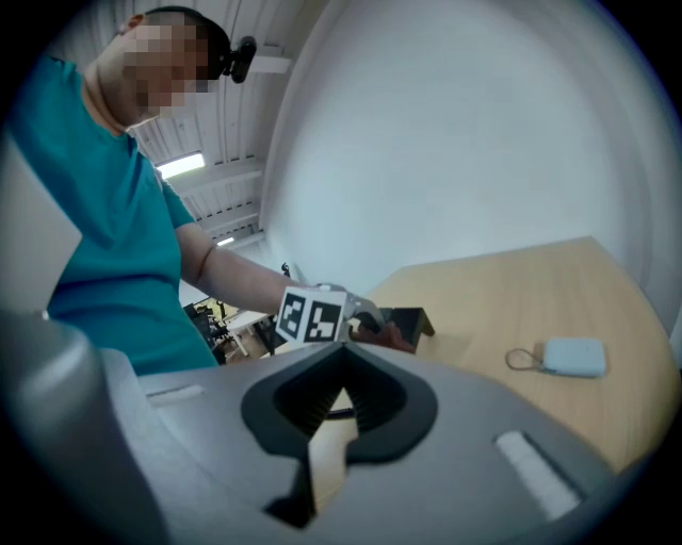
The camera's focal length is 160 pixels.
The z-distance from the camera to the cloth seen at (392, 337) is 26.5cm.
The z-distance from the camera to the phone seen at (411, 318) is 30.7cm.
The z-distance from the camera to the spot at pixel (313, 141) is 115.1cm.
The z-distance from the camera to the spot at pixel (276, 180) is 210.9cm.
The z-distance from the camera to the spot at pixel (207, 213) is 281.5cm.
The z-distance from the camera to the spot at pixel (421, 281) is 67.2cm.
